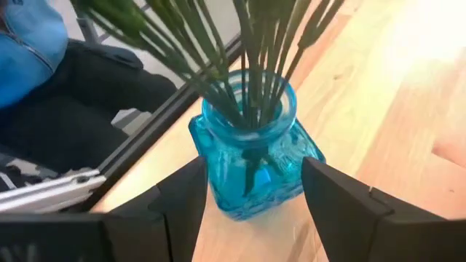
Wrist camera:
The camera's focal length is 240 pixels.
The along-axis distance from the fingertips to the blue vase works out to 0.016 m.
